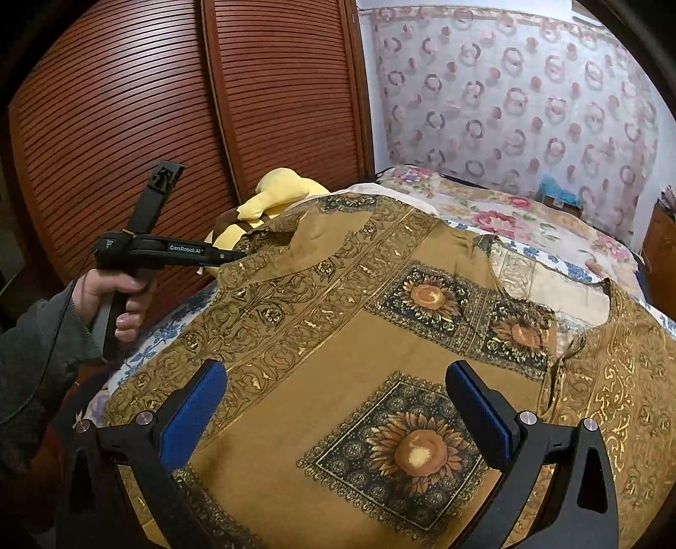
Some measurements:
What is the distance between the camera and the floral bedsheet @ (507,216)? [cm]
Close to 96.2 cm.
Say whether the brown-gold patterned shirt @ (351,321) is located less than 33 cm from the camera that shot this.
yes
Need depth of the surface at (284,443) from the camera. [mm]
167 mm from the camera.
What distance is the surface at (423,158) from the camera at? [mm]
Approximately 1945 mm.
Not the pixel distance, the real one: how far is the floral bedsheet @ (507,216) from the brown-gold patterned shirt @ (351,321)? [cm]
That's roughly 107.0 cm.
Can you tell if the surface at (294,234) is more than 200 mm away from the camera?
yes
